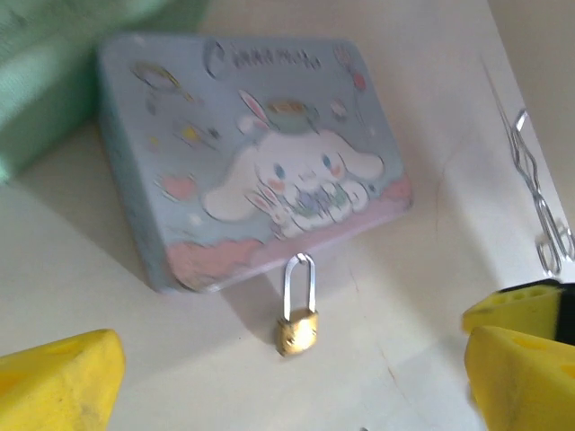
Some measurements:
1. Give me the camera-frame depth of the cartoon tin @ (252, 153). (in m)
0.187 m
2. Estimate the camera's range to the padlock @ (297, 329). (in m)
0.238 m
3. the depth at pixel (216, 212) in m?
0.169 m
